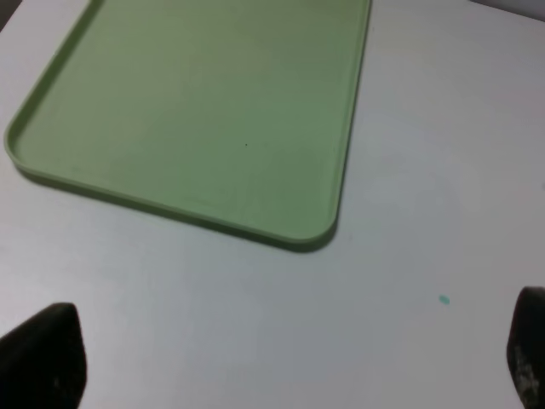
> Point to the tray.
214,112
